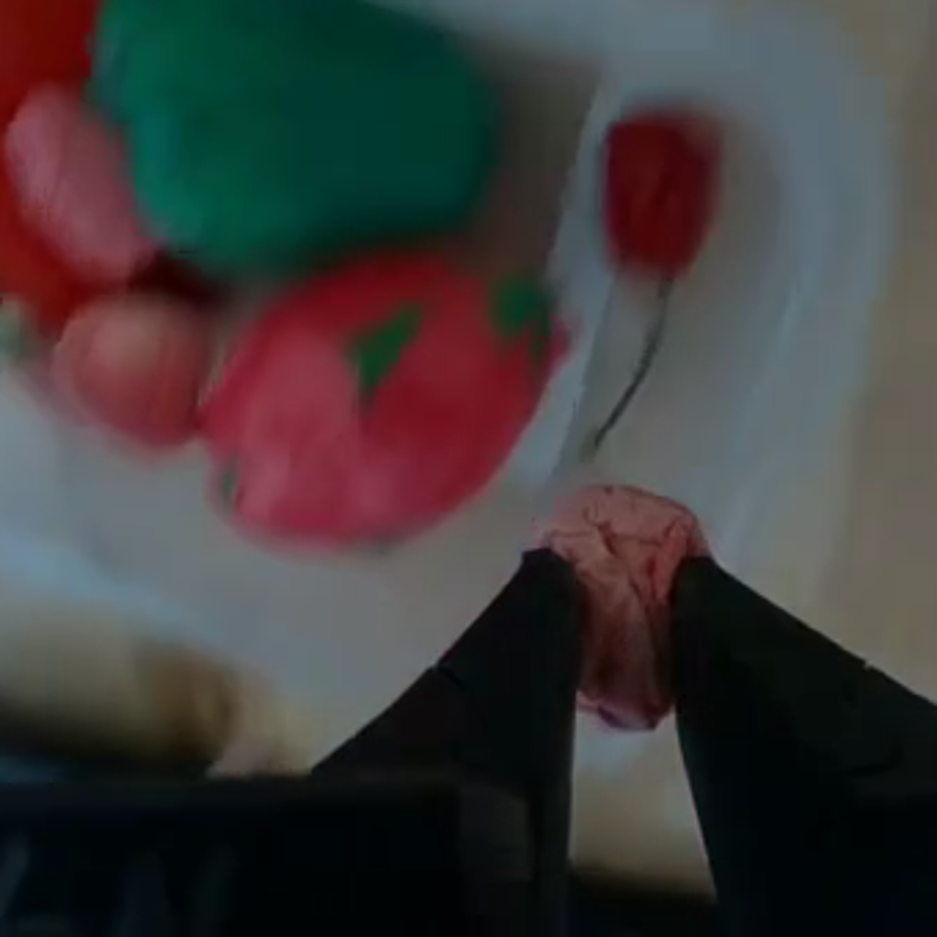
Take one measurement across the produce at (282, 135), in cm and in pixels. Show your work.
True size ≈ 5.9 cm
Endpoints: (92, 77), (482, 197)
Apparent size = √((482 - 92)² + (197 - 77)²) = 408 px
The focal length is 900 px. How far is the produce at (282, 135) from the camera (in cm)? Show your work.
Distance from the camera = focal length · true size / apparent size = 900 · 5.9 / 408 = 13.0 cm
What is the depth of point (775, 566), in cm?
18.6
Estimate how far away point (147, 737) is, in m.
0.27
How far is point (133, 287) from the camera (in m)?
0.15
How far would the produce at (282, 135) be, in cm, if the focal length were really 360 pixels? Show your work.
Distance from the camera = focal length · true size / apparent size = 360 · 5.9 / 408 = 5.2 cm
